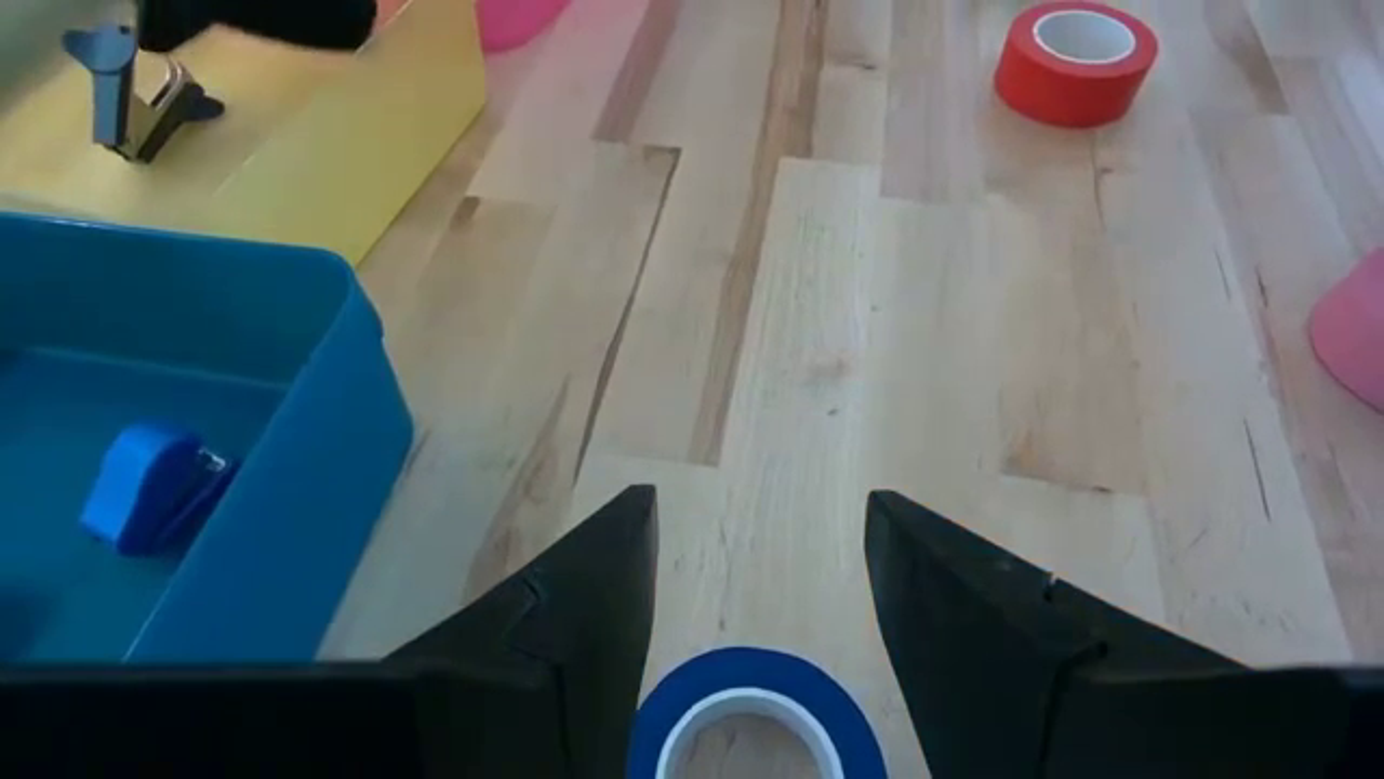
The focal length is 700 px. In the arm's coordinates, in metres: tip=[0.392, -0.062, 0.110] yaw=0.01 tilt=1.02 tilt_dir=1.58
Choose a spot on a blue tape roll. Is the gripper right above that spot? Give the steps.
Blue tape roll: pixel (753, 725)
Where the gripper would land: (739, 667)
Offset right in the image ≈ 0.005 m
Offset up in the image ≈ -0.008 m
Image right, in the arm's axes = (cos(yaw), sin(yaw)) = (cos(0.01), sin(0.01)) = (1.000, 0.010)
Image up, in the arm's axes = (-sin(yaw), cos(yaw)) = (-0.010, 1.000)
Move = offset right · image right + offset up · image up = 0.005 · (1.000, 0.010) + (-0.008) · (-0.010, 1.000) = (0.005, -0.008) m
Goal = tip + move = (0.392, -0.062) + (0.005, -0.008) = (0.397, -0.070) m
Distance to move = √(0.005² + (-0.008)²) = 0.009 m
Lined up (within 0.02 m)? 0.009 < 0.02, so yes
